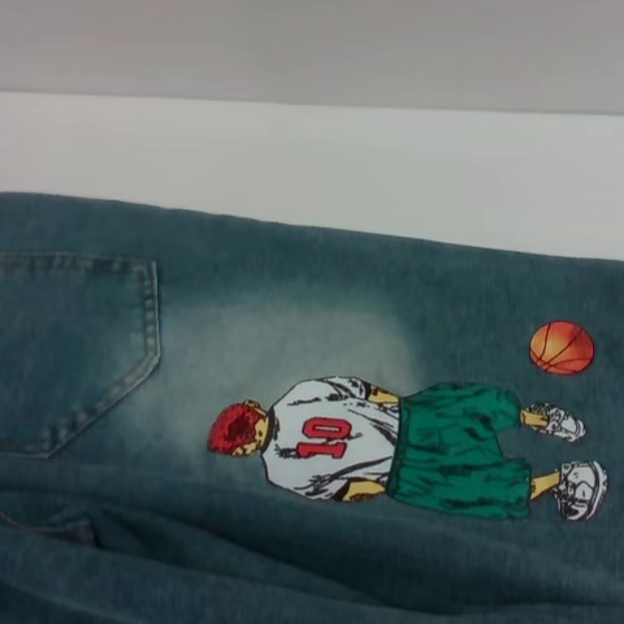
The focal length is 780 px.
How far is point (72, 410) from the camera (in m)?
0.36
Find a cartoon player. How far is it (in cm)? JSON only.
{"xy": [337, 438], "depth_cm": 33.3}
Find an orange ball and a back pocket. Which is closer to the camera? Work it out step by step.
Orange ball: at (562, 350), depth ≈ 34.3 cm
Back pocket: at (59, 328), depth ≈ 39.0 cm
Comparison: 34.3 < 39.0
Answer: orange ball
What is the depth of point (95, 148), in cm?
48.5
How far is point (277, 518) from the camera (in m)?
0.31
